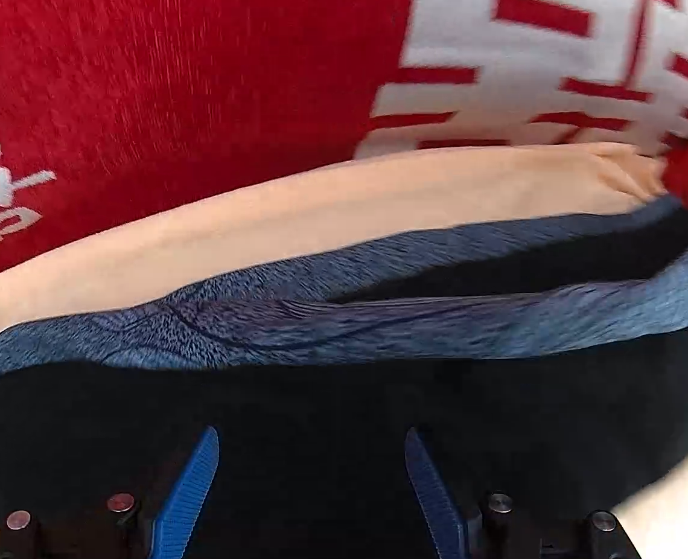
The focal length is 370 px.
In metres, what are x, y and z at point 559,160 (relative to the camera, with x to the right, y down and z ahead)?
(0.174, -0.101, 0.253)

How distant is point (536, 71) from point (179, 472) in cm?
28.3

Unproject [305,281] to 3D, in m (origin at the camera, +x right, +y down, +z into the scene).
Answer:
(-0.020, 0.001, 0.192)

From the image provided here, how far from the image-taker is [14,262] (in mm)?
214

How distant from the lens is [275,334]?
0.171m

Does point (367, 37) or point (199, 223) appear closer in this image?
point (367, 37)

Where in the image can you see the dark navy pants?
(308, 404)

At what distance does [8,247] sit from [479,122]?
0.365m

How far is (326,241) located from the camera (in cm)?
21.0

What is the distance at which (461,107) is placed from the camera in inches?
8.72

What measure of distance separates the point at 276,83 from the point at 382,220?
0.325ft

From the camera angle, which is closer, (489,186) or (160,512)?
(160,512)

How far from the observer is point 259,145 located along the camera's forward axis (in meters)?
0.216

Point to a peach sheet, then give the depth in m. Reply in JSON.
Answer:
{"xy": [248, 210], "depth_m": 0.216}

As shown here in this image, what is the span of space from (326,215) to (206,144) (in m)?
0.084

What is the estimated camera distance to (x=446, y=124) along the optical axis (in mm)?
234

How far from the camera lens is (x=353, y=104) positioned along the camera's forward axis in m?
0.205

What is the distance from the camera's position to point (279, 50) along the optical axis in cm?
16.2

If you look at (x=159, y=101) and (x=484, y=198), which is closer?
(x=159, y=101)
